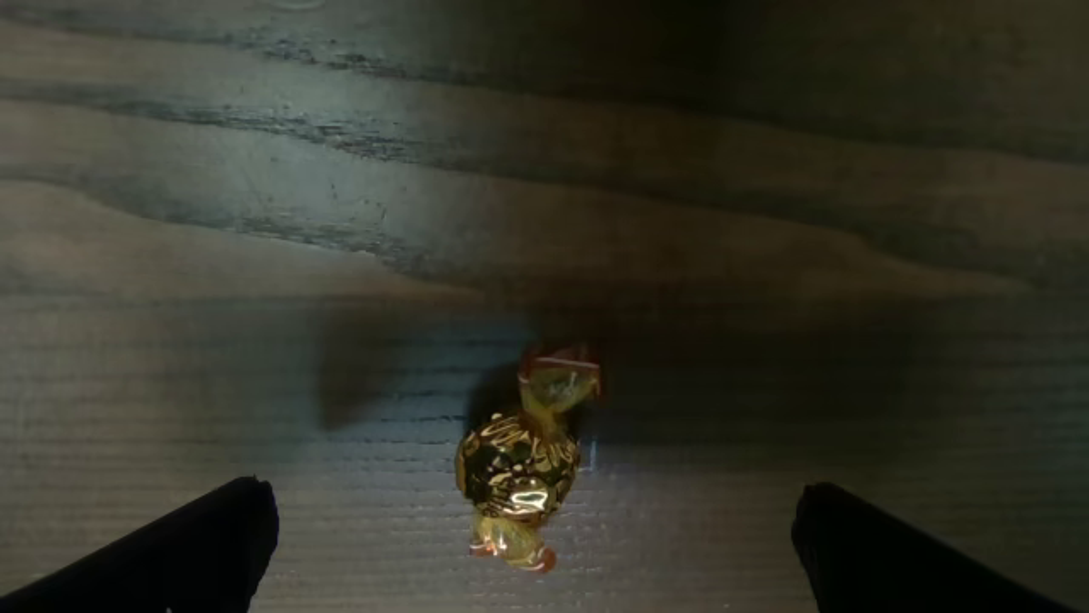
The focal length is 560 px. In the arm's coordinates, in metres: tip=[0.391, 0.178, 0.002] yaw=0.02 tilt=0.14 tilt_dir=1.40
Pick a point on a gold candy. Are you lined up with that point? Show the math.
Gold candy: at (518, 486)
Where the gripper would land: (543, 480)
Error right in the picture ~ -0.005 m
Error up in the picture ~ -0.001 m
Picture right, in the arm's axes = (cos(yaw), sin(yaw)) = (cos(0.02), sin(0.02)) = (1.000, 0.020)
Picture up, in the arm's axes = (-sin(yaw), cos(yaw)) = (-0.020, 1.000)
Move = error right * picture right + error up * picture up = -0.005 * (1.000, 0.020) + (-0.001) * (-0.020, 1.000) = (-0.005, -0.001) m
New position = tip + move = (0.391, 0.178) + (-0.005, -0.001) = (0.386, 0.177) m
Length of the move = sqrt((-0.005)**2 + (-0.001)**2) = 0.005 m
Lined up (within 0.02 m)? 0.005 < 0.02, so yes
